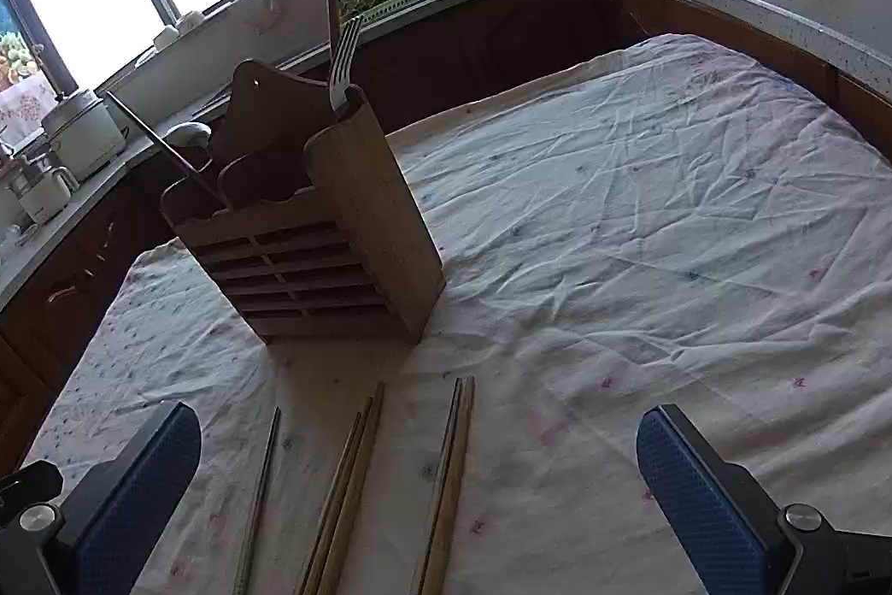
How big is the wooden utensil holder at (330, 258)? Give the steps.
Actual span: about 18.6 cm
Edges: (232, 86), (350, 338)
Span in pixels = sqrt((350 - 232)^2 + (338 - 86)^2) = 278 px
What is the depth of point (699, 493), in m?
0.079
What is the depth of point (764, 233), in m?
0.254
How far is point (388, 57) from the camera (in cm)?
125.2
